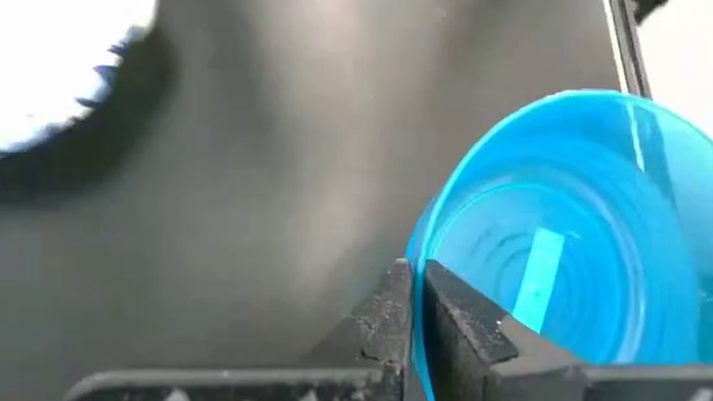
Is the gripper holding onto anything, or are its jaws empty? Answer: The jaws are closed on the rim of a container.
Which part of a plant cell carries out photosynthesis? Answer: The chloroplast
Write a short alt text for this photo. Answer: A robot gripper pinches the rim of a translucent blue plastic cup above a dark grey surface, with a blurry white object in the corner.
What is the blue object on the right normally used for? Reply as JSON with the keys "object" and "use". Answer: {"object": "blue plastic cup", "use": "holding drinks or other liquids"}
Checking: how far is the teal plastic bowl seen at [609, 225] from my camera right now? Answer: 15.1 centimetres
